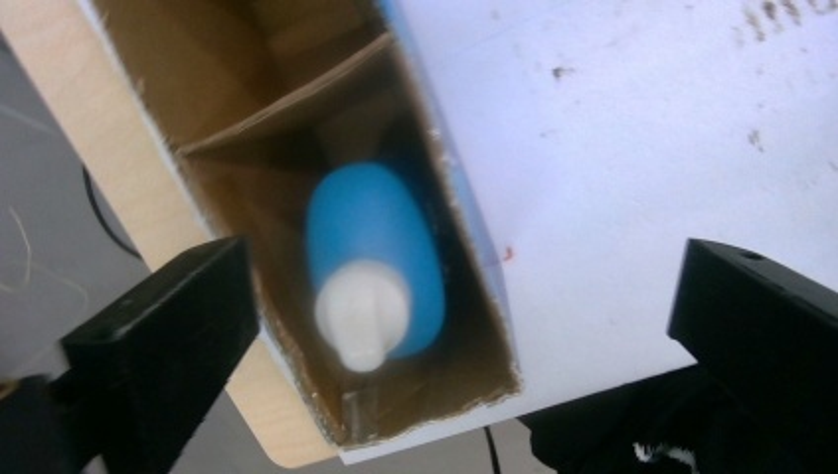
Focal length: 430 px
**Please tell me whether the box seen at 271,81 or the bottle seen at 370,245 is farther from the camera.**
The box

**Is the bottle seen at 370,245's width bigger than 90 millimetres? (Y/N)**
N

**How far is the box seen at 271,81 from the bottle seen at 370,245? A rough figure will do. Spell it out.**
One hundred seventy-seven millimetres

